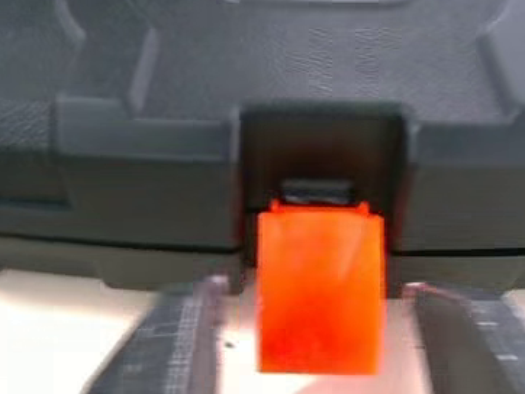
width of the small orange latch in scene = 26 mm
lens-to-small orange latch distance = 118 mm
